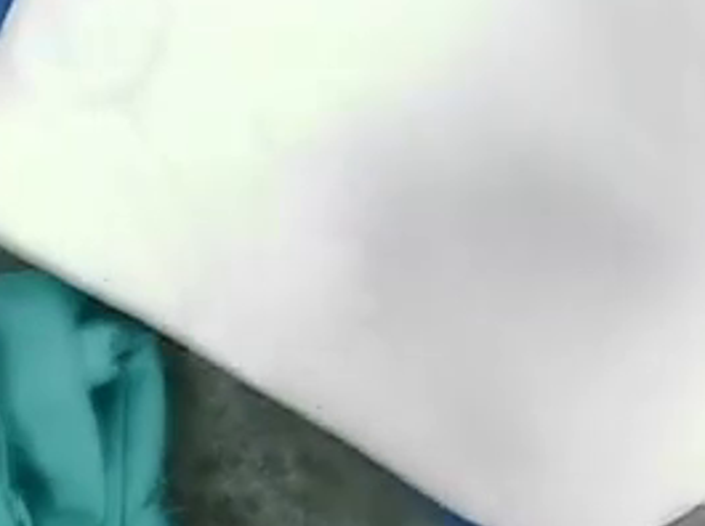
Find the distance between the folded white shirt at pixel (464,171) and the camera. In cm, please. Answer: 22.8 cm
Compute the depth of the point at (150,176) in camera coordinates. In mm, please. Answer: 239 mm
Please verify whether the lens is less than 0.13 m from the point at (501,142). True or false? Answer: False
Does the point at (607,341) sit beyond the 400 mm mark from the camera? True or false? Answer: False
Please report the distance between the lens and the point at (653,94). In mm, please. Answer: 218 mm
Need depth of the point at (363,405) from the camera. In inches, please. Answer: 9.5 in
